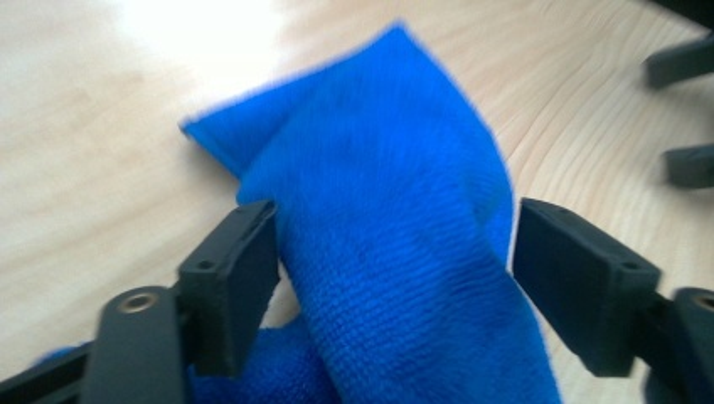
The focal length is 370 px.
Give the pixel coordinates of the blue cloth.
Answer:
(396, 253)

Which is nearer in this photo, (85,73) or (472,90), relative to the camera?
(85,73)

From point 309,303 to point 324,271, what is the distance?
0.033ft

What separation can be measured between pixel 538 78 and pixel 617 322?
20.9cm

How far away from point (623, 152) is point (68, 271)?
0.888 feet

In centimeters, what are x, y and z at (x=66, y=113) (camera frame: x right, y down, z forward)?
(-13.0, -3.9, 16.1)

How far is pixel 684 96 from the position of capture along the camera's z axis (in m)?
0.251

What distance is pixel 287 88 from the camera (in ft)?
0.480

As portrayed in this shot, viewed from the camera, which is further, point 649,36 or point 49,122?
point 649,36

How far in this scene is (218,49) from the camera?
20.1 cm

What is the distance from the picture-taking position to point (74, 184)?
0.143m

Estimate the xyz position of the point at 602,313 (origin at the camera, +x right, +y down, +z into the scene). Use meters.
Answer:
(0.045, 0.021, 0.067)

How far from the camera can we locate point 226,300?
6.4 cm

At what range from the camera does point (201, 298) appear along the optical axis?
6.4 centimetres

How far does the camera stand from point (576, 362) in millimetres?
134

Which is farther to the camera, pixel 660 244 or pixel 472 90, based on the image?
pixel 472 90

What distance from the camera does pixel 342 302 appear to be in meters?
0.092
